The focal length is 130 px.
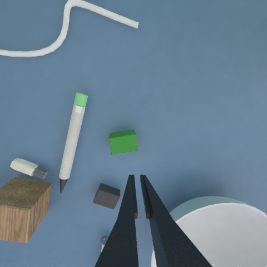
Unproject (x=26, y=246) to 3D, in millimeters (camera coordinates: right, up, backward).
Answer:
(-184, -193, -226)

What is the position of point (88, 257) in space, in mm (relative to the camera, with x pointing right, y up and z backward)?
(-83, -227, -243)

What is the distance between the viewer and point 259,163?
8.59 inches

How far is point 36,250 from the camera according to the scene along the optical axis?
230 mm

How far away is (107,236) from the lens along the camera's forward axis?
0.23 meters

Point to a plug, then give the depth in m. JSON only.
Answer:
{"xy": [29, 168], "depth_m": 0.178}

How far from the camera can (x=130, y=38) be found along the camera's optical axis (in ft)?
0.53

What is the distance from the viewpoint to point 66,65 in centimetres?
16.2

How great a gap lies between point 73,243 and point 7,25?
1.069 feet

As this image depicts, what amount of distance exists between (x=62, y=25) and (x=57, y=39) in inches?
0.72

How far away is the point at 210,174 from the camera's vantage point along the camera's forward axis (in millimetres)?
217

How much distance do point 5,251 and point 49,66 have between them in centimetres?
31.5

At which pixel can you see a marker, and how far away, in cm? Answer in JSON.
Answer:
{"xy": [72, 138], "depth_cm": 17.1}

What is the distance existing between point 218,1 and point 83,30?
16.1 cm

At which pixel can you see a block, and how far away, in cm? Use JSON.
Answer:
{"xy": [123, 142], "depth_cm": 16.4}

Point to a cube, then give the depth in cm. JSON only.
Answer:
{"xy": [16, 209], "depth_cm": 14.9}

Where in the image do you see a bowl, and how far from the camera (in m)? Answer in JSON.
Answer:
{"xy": [227, 231], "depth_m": 0.236}

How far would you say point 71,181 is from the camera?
0.662 feet

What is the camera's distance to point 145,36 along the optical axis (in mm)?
161
